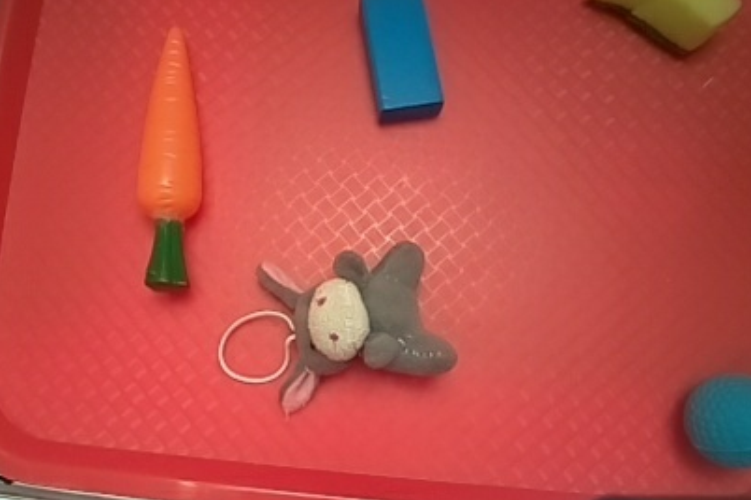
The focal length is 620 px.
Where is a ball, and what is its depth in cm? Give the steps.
Pixel: (736, 422)
Edges: (736, 375), (736, 467)
Apparent size = 467 - 375 = 92 px
True size ≈ 3.8 cm
Depth = focal length × true size / apparent size = 620 × 3.8 / 92 = 25.6 cm
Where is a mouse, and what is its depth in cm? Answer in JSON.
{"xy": [354, 319], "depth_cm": 24.1}
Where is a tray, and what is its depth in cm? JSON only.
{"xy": [385, 467], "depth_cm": 27.6}
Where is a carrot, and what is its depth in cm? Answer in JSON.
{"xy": [169, 142], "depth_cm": 27.2}
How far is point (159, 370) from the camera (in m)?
0.283
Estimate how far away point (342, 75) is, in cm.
29.4
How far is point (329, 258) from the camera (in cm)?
28.6
